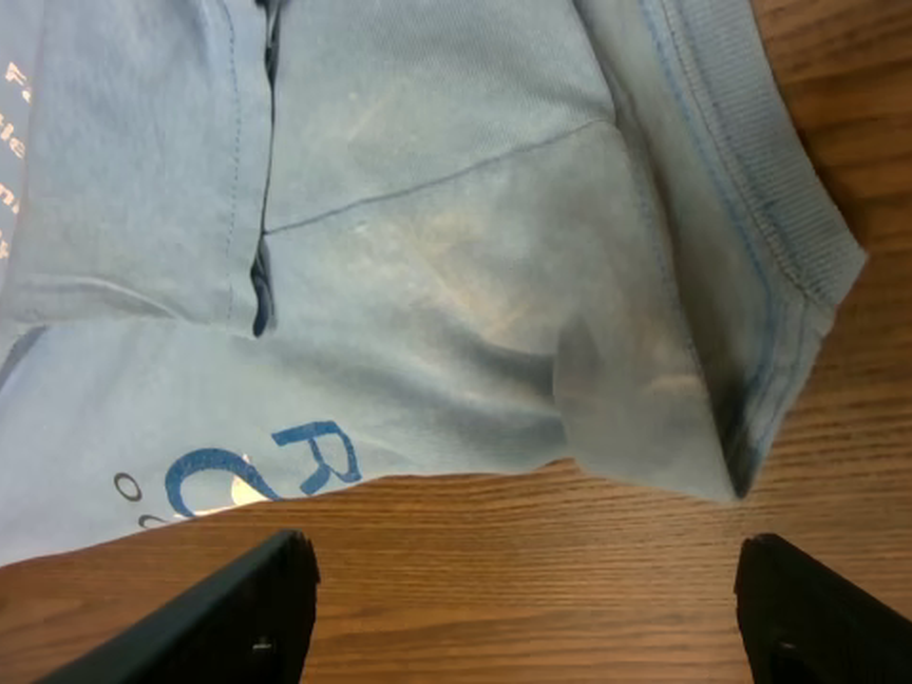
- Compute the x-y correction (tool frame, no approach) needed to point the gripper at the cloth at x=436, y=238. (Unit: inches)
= left by 1.0, then up by 1.0
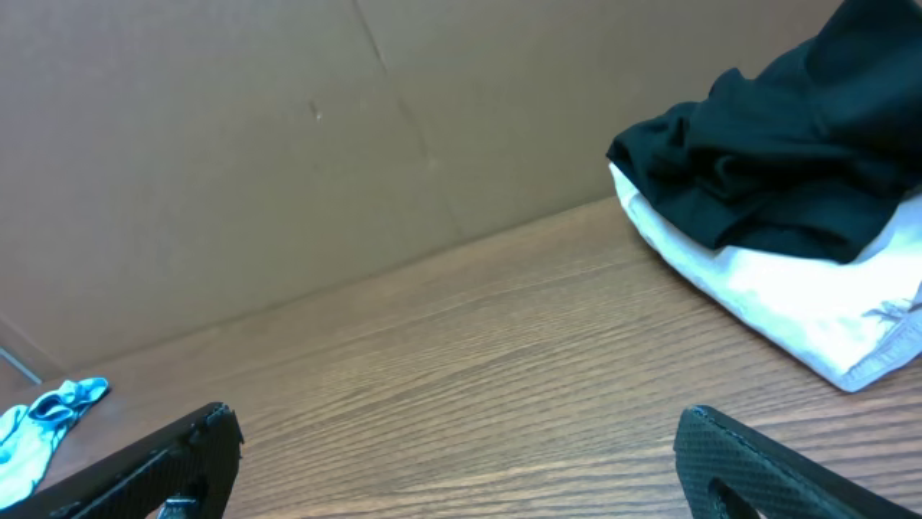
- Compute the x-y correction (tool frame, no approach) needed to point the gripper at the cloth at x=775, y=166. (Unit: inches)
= right by 7.5, then up by 0.2
